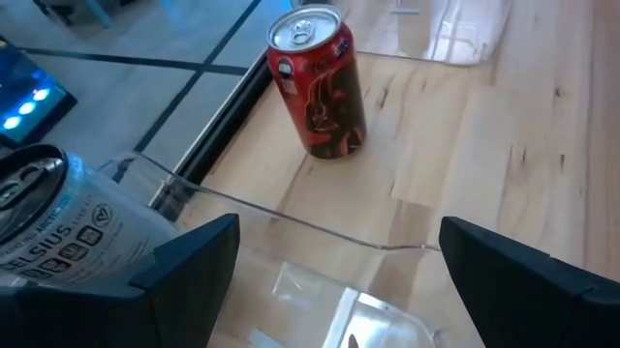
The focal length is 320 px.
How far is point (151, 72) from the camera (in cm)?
208.7
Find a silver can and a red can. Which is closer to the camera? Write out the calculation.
Silver can: at (48, 222), depth ≈ 12.4 cm
Red can: at (318, 82), depth ≈ 22.2 cm
Compare the depths: 12.4 < 22.2
Answer: silver can
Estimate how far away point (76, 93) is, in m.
2.171
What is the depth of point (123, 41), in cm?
243.3
